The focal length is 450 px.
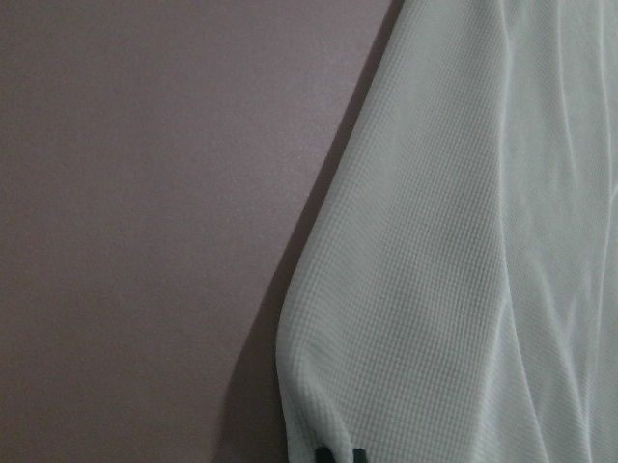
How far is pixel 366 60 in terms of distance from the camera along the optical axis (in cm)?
20.3

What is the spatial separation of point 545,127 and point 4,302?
0.978 feet

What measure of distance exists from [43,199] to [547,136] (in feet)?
0.932

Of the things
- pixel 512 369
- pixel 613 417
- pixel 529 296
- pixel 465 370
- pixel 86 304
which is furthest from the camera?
pixel 613 417

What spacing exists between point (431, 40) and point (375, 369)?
164 mm

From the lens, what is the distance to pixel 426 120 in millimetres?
221

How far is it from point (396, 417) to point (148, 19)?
0.559 ft

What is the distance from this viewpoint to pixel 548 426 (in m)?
0.258

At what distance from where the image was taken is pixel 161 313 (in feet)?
0.465

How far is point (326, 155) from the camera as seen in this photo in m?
0.185

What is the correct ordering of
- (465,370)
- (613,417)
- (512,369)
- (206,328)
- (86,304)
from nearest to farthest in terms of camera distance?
(86,304) → (206,328) → (465,370) → (512,369) → (613,417)

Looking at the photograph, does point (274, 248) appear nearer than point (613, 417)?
Yes

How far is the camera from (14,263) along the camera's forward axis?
120 mm

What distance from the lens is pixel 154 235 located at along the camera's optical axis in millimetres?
143

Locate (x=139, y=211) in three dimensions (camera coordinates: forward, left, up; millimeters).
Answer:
(140, 53, 7)

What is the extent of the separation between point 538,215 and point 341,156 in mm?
153

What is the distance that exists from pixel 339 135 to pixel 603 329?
0.823ft

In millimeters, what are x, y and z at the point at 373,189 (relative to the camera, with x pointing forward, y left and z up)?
(195, -28, 19)

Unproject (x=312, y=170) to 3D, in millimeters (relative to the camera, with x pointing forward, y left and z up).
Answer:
(181, -1, 26)

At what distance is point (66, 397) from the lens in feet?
0.409

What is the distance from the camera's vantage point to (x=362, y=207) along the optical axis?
0.622ft

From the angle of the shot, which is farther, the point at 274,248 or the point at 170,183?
the point at 274,248
